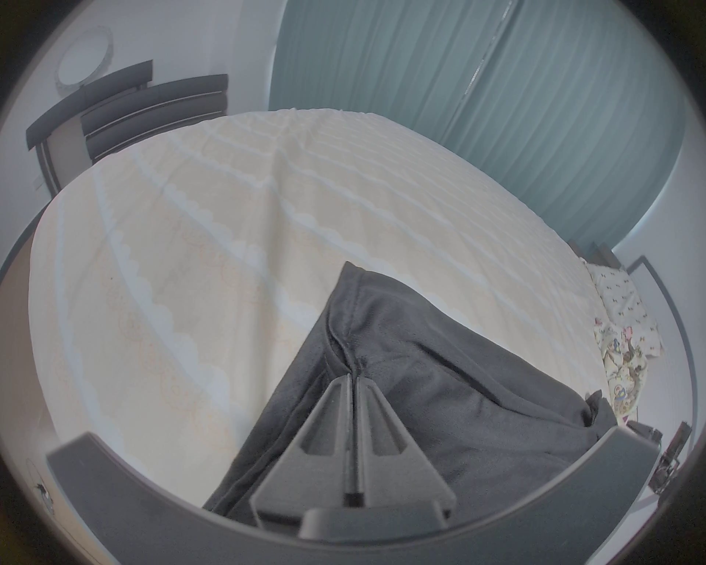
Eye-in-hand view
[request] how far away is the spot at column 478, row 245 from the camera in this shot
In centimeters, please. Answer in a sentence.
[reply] The camera sees the spot at column 478, row 245 at a depth of 25.4cm.
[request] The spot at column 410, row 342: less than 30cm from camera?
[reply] yes
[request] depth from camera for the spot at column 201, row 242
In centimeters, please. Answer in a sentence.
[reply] The spot at column 201, row 242 is at a depth of 12.9cm.
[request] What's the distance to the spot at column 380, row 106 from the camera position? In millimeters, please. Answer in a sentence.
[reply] The spot at column 380, row 106 has a depth from the camera of 1080mm.
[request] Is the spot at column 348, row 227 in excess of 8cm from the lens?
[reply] yes
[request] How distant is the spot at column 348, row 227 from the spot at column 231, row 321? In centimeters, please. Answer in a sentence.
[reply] The vector from the spot at column 231, row 321 to the spot at column 348, row 227 has a length of 13.4cm.
